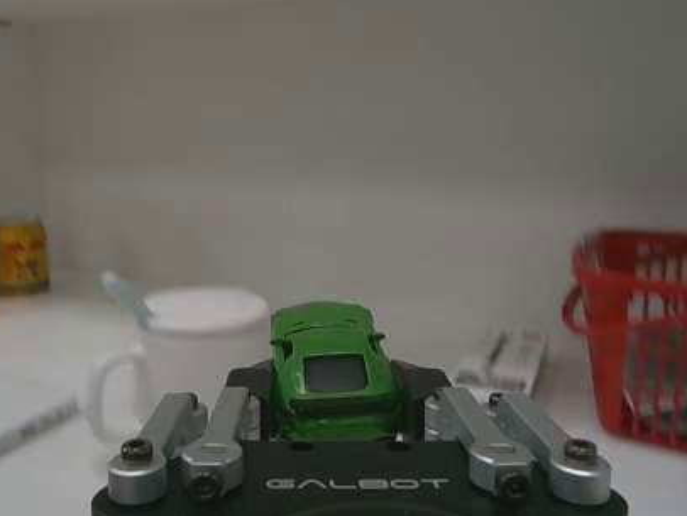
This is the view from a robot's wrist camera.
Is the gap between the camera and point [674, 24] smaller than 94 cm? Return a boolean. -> true
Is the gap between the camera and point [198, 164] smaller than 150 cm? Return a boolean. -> true
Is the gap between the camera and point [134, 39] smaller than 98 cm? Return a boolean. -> true
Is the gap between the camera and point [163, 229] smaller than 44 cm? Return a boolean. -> false
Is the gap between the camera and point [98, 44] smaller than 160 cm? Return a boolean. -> true
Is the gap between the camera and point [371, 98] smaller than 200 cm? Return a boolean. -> true
